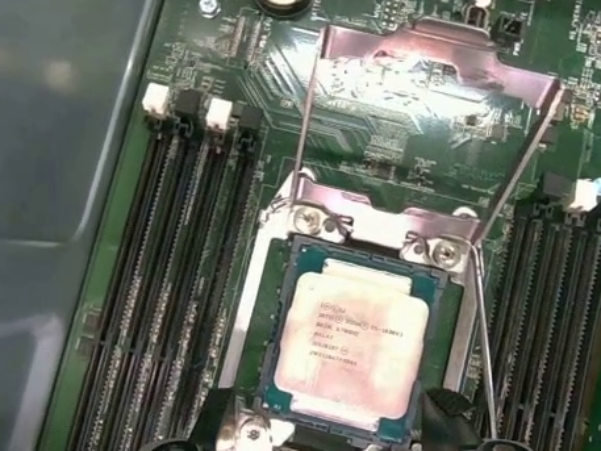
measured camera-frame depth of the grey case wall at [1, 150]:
11.9 centimeters
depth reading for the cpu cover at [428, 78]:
17.7 centimeters
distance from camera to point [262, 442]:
16.7 centimeters
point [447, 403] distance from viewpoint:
13.4 centimeters
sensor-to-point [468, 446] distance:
11.3 centimeters
